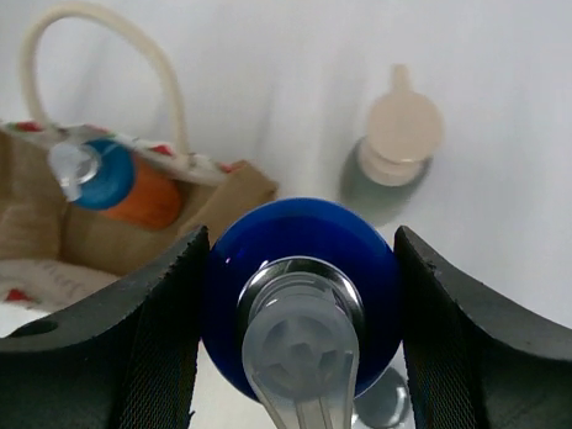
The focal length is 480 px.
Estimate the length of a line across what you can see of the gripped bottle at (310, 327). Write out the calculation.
True size ≈ 5.0 cm
Edges: (201, 327), (400, 327)
Apparent size = 400 - 201 = 199 px
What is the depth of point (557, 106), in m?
0.514
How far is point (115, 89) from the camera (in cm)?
53.5
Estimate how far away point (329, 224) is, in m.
0.121
